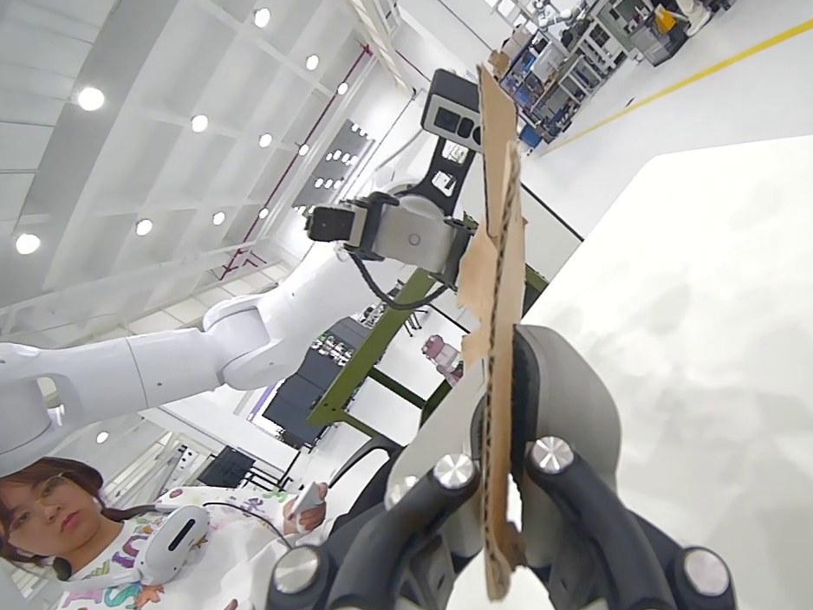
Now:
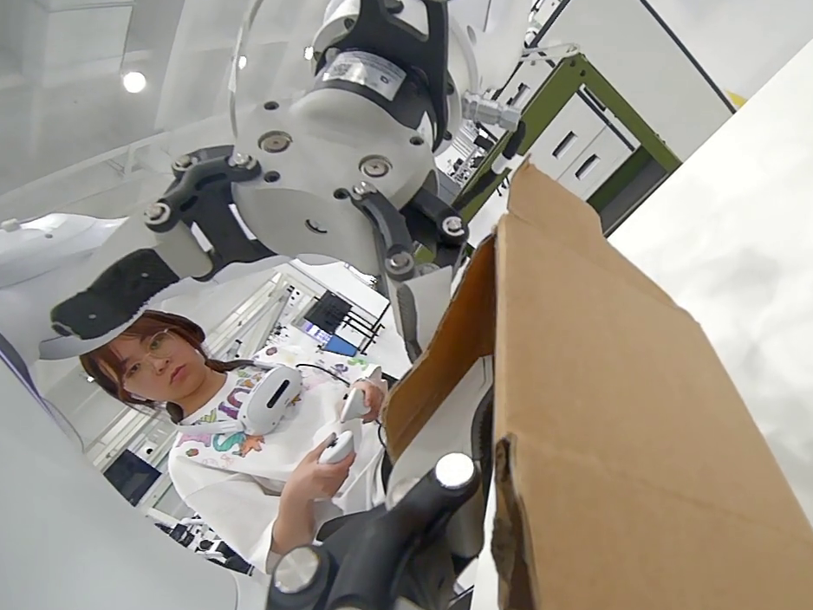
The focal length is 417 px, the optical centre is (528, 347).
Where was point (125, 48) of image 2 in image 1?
[21, 212]
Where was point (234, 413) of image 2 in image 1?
[130, 562]
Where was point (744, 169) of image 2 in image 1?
[590, 278]
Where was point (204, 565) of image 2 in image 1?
out of view
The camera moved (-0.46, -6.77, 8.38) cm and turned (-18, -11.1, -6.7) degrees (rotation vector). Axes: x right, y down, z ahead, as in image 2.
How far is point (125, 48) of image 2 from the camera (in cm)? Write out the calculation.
Same point in image 1: (21, 212)
Lens distortion: too large to triangulate
Depth by eye ≈ 361.0 cm
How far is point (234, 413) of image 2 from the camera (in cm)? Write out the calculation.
Same point in image 1: (130, 562)
Lens distortion: too large to triangulate
Depth by eye ≈ 81.9 cm
